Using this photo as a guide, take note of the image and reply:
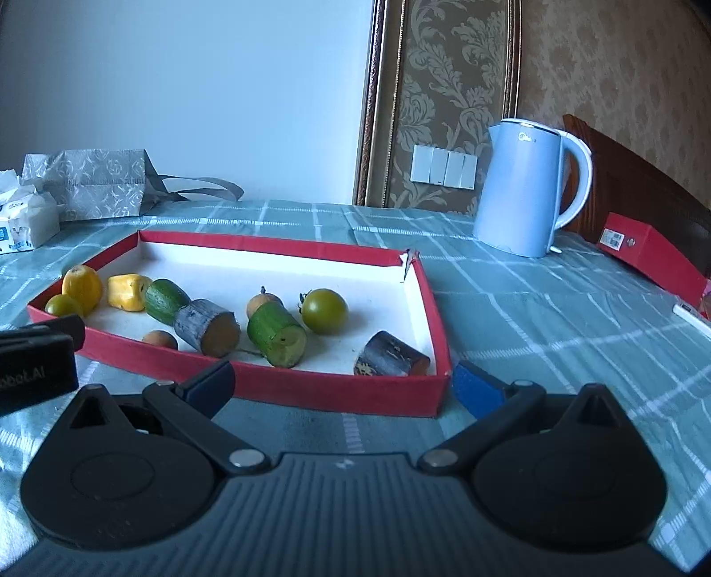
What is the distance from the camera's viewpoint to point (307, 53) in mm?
645

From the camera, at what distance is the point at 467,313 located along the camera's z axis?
30.7 centimetres

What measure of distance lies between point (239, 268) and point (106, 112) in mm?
720

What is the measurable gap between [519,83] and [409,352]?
85.9 centimetres

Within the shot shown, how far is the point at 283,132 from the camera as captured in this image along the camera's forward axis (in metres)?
0.724

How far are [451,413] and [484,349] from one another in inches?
3.46

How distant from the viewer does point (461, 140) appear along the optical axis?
2.379ft

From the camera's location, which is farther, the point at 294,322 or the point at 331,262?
the point at 331,262

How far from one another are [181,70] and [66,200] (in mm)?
430

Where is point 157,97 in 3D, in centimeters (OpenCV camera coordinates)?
(-45.9, -46.0, 63.3)

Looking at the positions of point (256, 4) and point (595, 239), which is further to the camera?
point (595, 239)

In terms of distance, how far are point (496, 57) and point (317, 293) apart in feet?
2.684

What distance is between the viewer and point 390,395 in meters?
0.171

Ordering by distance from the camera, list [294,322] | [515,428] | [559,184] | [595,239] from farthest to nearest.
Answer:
[595,239]
[559,184]
[294,322]
[515,428]

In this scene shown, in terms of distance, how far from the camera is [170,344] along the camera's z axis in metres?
0.189

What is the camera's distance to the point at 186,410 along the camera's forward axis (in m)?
0.072

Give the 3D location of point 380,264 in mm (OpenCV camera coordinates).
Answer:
(39, -19, 340)

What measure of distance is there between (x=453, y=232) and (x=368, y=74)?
0.398 m

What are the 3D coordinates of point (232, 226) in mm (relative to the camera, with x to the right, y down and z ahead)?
(-168, -86, 481)

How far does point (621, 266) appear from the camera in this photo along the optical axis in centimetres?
55.1

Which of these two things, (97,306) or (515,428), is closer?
(515,428)

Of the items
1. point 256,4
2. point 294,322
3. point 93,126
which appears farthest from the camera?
point 93,126

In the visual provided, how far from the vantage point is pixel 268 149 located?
0.735 meters
